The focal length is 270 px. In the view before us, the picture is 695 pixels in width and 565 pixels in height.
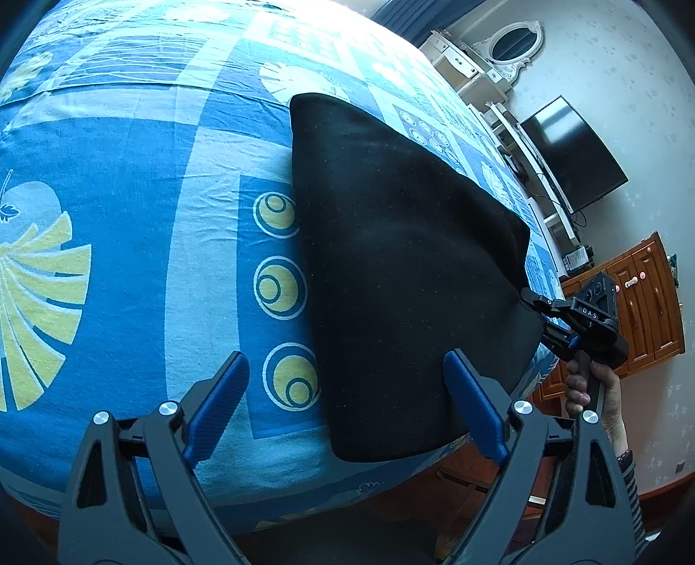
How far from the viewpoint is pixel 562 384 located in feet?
3.516

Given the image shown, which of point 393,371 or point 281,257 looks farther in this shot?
point 281,257

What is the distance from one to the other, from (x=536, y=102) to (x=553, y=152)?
2.172 feet

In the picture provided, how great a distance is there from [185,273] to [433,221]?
163mm

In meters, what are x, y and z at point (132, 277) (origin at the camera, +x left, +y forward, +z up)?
(0.102, 0.098, 0.001)

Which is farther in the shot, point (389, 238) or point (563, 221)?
point (563, 221)

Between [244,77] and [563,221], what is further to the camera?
[563,221]

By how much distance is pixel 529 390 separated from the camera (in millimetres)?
411

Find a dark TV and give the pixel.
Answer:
[573,151]

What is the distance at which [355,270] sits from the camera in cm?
13.4

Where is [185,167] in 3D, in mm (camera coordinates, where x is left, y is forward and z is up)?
(99, 132, 69)

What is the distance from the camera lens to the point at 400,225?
0.532 ft

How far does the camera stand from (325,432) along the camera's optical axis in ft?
0.406

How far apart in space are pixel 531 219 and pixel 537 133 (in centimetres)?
142.9

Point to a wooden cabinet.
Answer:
[647, 304]

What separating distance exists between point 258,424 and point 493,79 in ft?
8.883

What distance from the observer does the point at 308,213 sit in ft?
0.488

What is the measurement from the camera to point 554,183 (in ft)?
4.086

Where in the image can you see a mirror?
(512, 43)

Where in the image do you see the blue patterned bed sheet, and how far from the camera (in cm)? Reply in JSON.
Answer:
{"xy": [130, 182], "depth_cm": 10.8}

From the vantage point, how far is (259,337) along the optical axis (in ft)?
0.415
